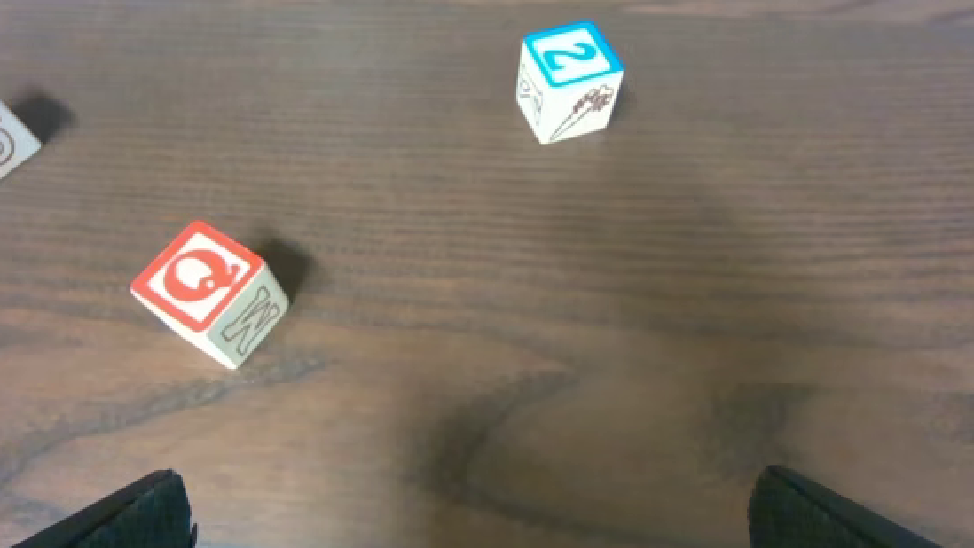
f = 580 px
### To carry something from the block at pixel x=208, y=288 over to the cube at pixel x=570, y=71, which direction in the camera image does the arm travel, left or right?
Right.

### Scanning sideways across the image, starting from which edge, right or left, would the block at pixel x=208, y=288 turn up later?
Right.

